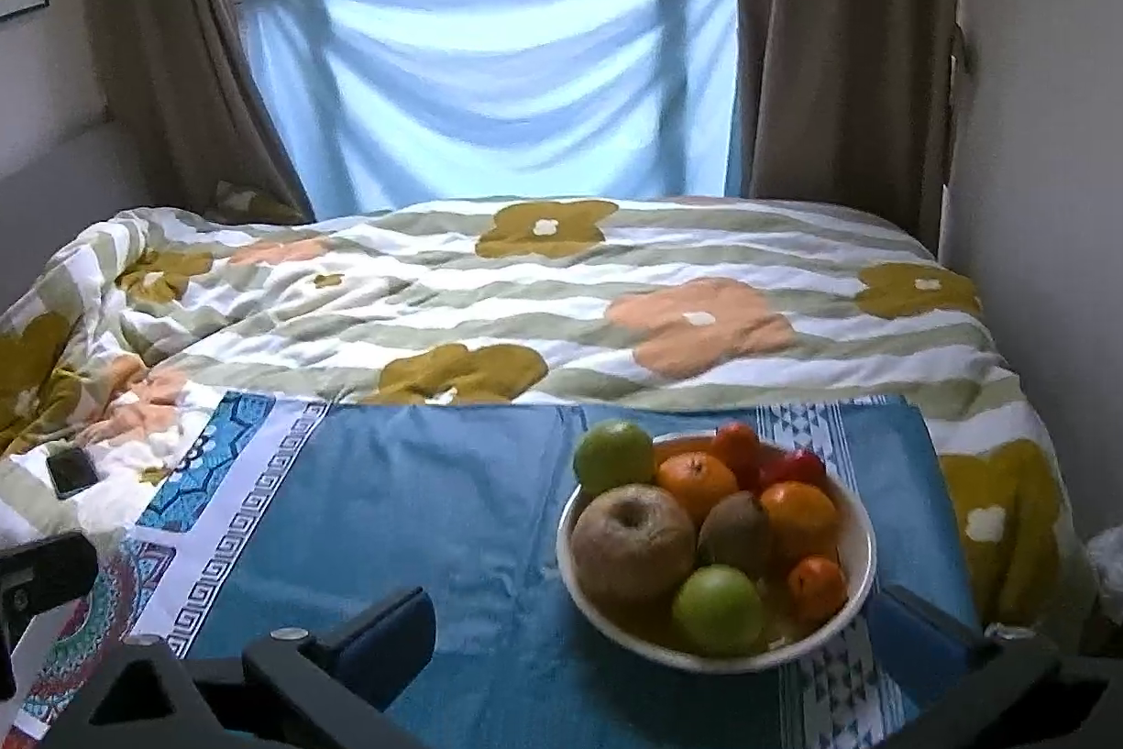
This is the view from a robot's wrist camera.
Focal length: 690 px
What is the distance between the blue patterned cloth seen at (474,509) and the kiwi seen at (734,534), measured point to point? 0.208 m
How wide does the large brown apple seen at (633,544) measure? 0.075 m
Depth reading at the white bowl seen at (858,541)? 0.429 m
Where along the depth axis is the large brown apple seen at (633,544), counting from the camera? 0.378 m
